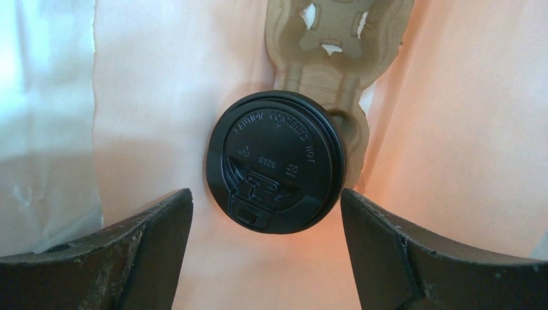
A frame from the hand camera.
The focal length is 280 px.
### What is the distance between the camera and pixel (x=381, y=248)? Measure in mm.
97

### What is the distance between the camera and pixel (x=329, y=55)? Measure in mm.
184

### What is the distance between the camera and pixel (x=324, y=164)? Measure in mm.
152

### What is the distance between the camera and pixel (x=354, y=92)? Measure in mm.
185

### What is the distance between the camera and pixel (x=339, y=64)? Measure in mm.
183

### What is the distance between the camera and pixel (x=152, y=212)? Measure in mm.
107

